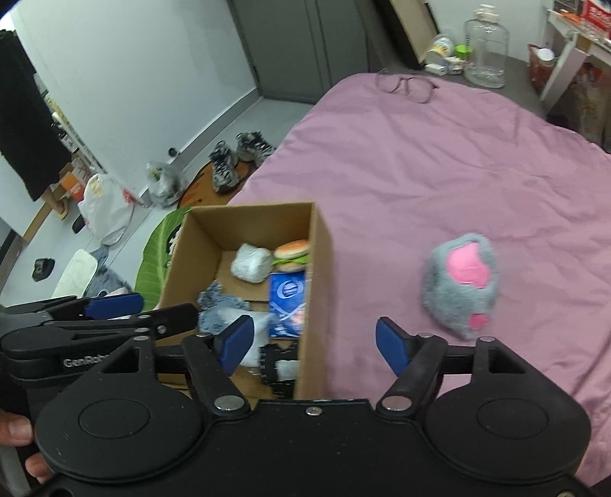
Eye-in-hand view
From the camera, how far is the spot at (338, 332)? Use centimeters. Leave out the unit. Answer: 29.9
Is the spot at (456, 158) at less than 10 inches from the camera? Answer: No.
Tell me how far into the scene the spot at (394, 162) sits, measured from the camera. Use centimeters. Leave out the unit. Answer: 40.4
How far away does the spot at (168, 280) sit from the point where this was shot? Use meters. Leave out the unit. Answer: 0.267
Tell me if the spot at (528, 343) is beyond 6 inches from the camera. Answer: Yes.
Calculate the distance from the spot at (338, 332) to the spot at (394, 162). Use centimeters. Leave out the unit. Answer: 26.3
